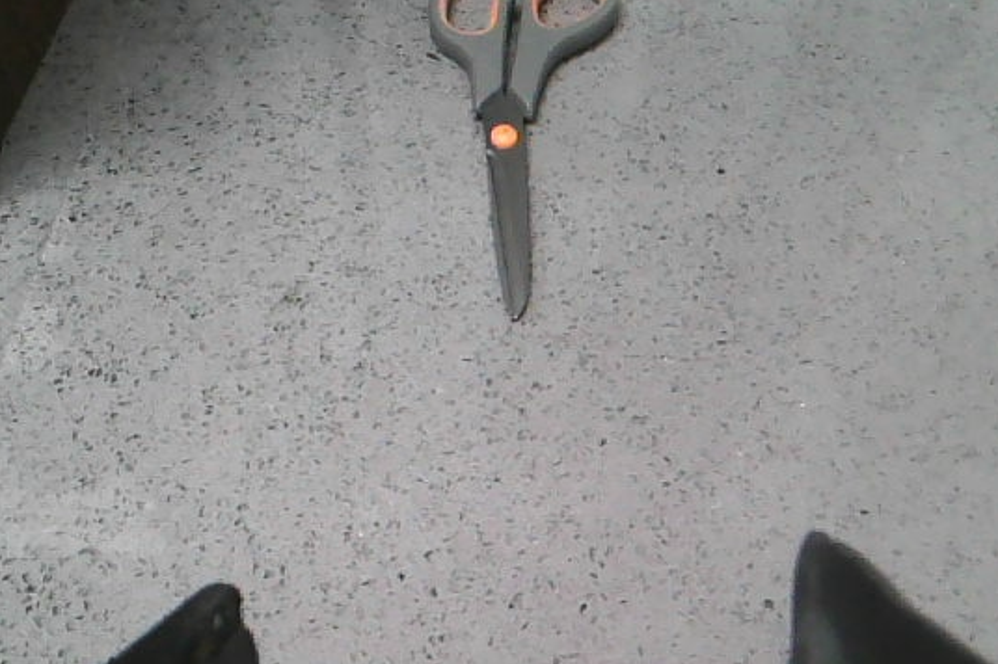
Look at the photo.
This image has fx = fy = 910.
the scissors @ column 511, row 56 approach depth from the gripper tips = 29.5 centimetres
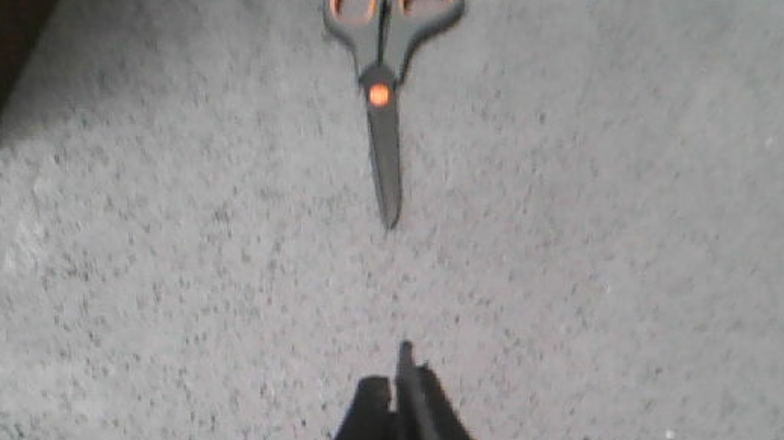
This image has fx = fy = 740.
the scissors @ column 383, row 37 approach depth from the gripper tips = 31.8 centimetres
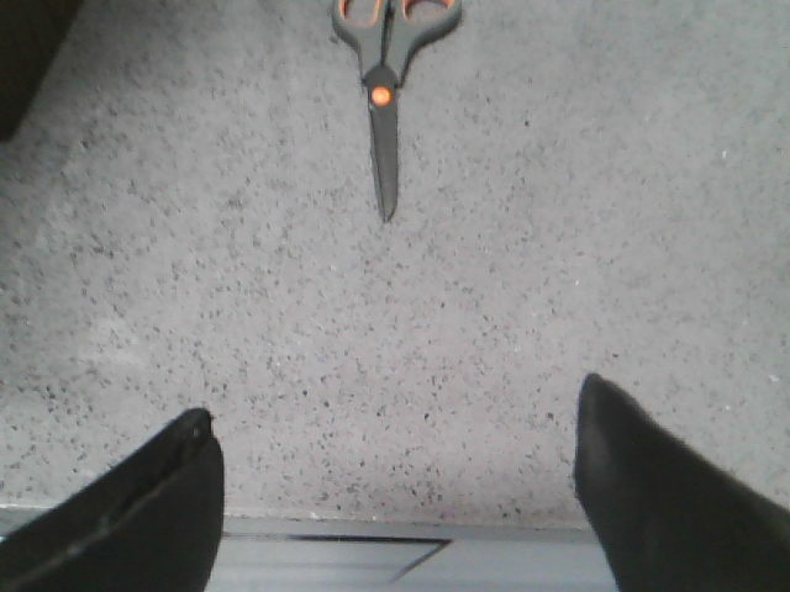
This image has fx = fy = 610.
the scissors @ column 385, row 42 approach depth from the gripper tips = 28.5 centimetres
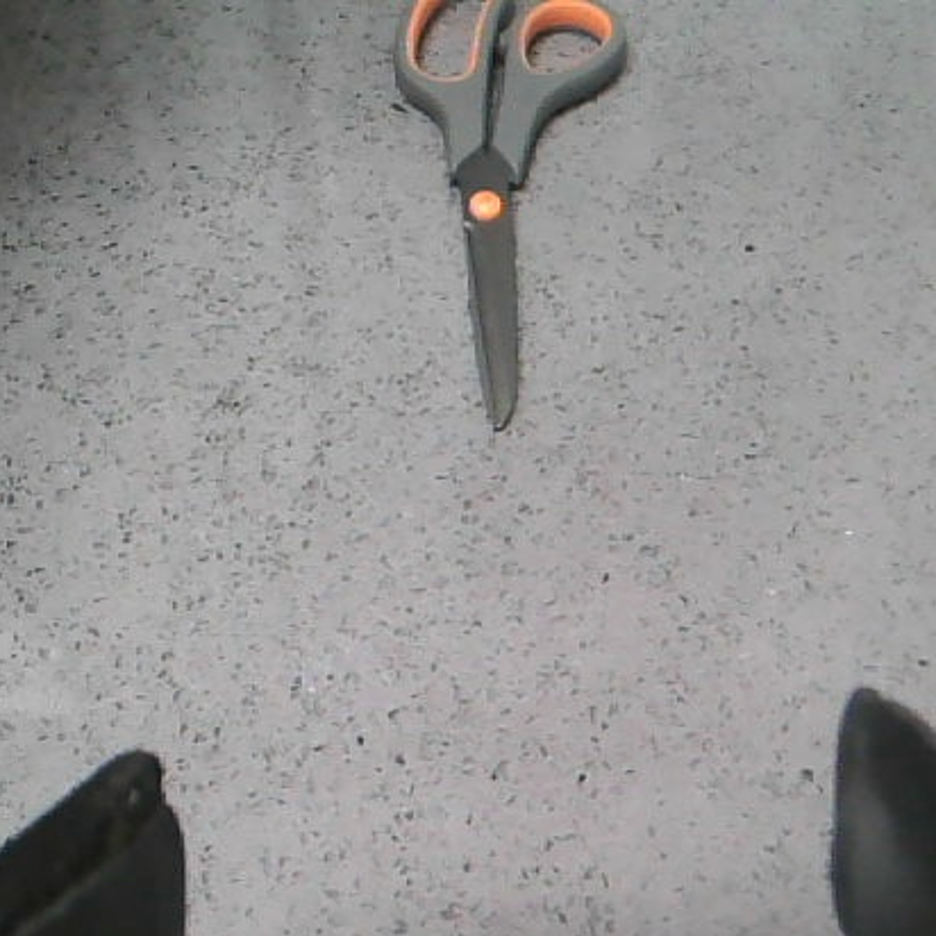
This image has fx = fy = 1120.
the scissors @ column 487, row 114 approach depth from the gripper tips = 29.1 centimetres
